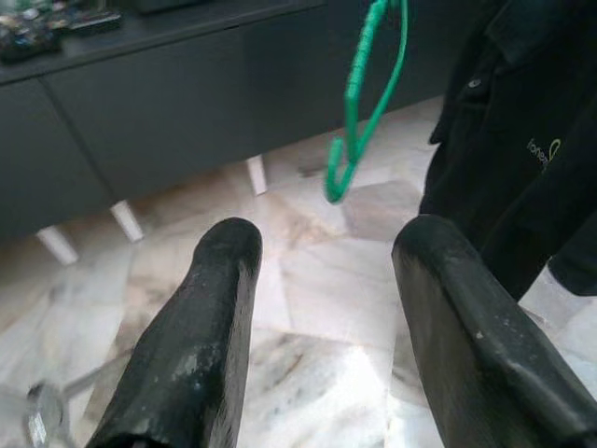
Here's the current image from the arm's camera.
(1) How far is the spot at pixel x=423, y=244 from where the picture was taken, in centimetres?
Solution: Around 8.7 cm
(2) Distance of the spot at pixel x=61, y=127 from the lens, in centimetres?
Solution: Around 70.6 cm
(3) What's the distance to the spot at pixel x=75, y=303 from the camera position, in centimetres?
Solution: Around 93.6 cm
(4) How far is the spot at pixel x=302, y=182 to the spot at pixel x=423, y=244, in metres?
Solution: Around 1.126 m
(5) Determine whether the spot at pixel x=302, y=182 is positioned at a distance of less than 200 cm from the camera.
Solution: Yes
